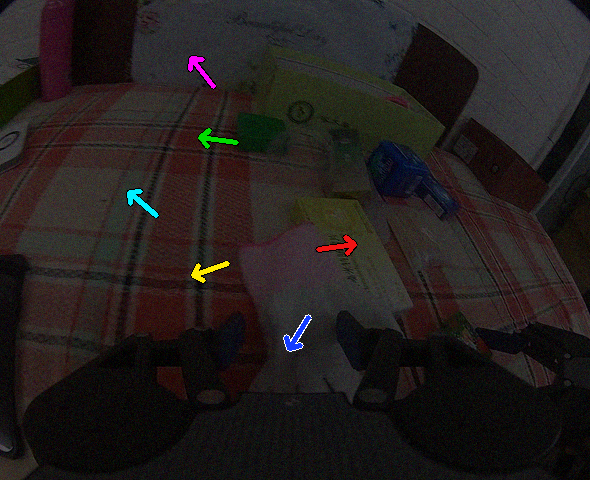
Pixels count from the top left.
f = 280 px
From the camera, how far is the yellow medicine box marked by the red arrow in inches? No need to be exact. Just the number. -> 9
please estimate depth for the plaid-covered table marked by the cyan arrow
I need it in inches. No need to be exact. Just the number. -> 8
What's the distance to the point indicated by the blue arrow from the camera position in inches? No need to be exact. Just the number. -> 5
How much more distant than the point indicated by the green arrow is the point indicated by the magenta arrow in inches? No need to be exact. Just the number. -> 3
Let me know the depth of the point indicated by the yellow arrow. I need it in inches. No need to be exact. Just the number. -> 7
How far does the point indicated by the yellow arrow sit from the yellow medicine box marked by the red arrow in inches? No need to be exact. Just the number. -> 5
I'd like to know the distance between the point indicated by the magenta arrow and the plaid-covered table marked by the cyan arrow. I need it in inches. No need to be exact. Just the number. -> 12
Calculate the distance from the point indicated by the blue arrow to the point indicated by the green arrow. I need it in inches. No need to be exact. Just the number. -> 10
